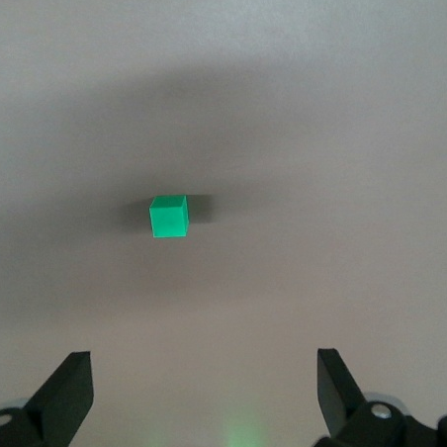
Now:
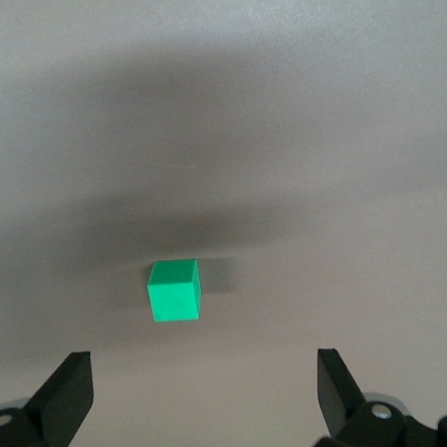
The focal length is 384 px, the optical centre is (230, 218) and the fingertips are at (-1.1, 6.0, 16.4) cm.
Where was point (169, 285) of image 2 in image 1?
[165, 208]
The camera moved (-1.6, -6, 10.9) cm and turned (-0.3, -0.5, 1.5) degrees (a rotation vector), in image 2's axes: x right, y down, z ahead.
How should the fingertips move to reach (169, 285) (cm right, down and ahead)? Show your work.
Match in image 1: (165, 208)
Lens distortion: small
Corrected for the turn = (165, 208) rotated by (0.3, 0.5, -1.5) degrees = (168, 208)
Disparity in y = 208 - 285 = -77 px
Pixels from centre = 208 - 218 = -10 px
Depth = (focal length * move down - pixels from centre * move ahead) / disparity = (384 * (-6) - (-10) * 10.9) / (-77) = (-2304 - (-109)) / (-77) = -2195 / (-77) = 28.5 cm
Right of the camera = (x - centre x) * depth / focal length = (169 - 230) * 28.5 / 384 = -4.5 cm
Down from the camera = (y - centre y) * depth / focal length = (285 - 218) * 28.5 / 384 = 5.0 cm
From the fingertips = (right, down, depth) - fingertips = (-4.5, 5.0, 28.5) - (-1.1, 6.0, 16.4) = (-3.4, -1.0, 12.1) cm
If I closed now, would that point be between the fingertips? no
